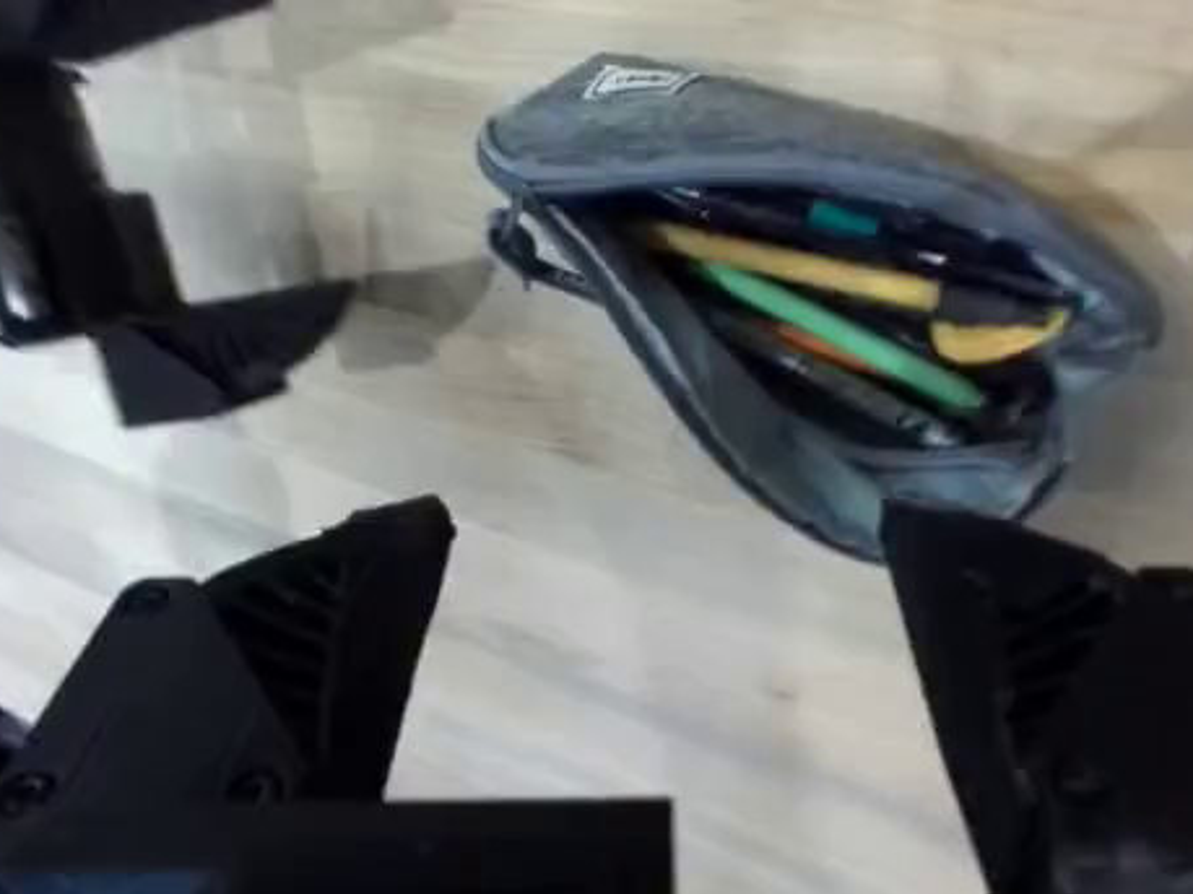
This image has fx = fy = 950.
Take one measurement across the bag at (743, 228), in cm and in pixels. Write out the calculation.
Real size ≈ 21.7 cm
Endpoints: (545, 87), (1065, 459)
Size in pixels = √((1065 − 545)² + (459 − 87)²) = 639 px
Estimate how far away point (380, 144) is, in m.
0.43
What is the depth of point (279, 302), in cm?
35.2
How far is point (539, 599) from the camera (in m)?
0.45
